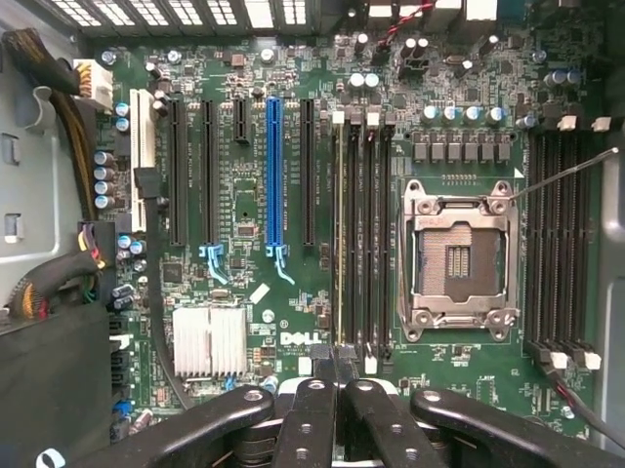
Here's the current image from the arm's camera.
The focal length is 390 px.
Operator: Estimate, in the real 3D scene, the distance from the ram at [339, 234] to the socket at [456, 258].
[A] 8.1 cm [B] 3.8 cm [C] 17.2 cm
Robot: A
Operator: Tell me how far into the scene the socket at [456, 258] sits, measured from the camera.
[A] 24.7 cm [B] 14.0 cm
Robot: A
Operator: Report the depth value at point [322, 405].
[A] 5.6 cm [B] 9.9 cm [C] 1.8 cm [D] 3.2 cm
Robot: B
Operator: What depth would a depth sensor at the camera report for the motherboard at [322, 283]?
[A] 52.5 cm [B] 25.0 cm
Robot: B
